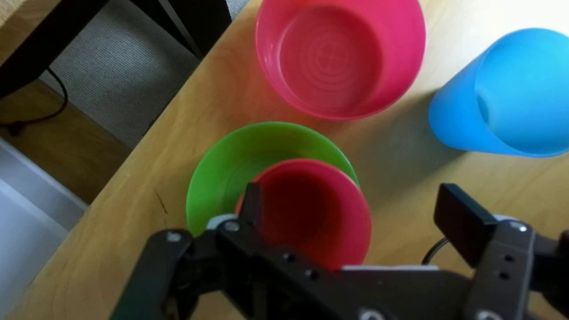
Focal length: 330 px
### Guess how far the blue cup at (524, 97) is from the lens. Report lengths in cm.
Depth: 23.8 centimeters.

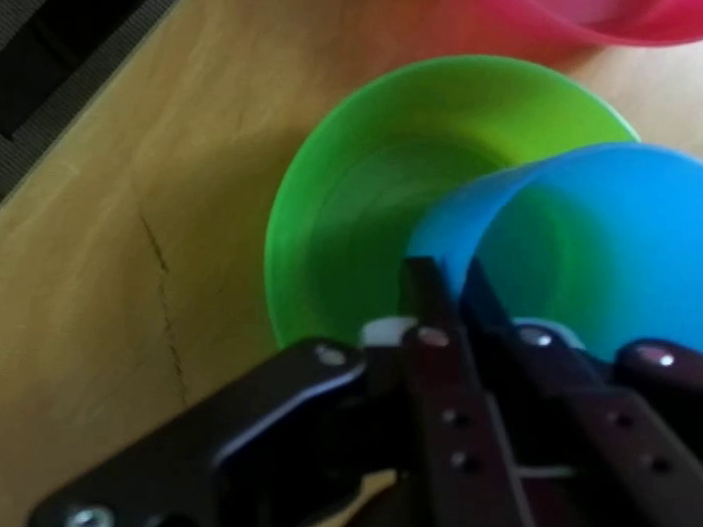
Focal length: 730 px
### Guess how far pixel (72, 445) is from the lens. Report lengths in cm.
Depth: 23.6 centimeters.

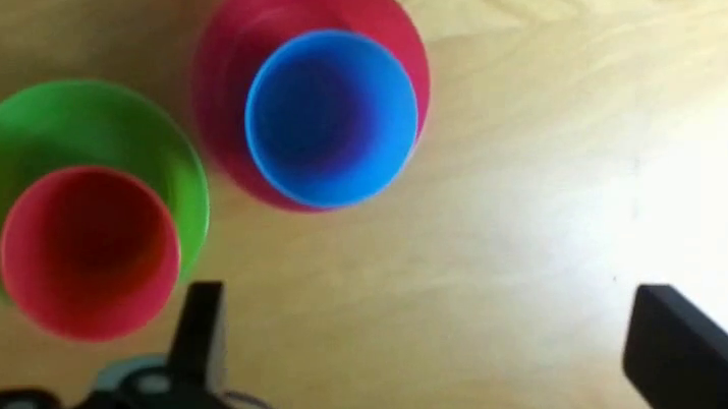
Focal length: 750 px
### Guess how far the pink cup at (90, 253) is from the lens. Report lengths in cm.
Depth: 38.2 centimeters.

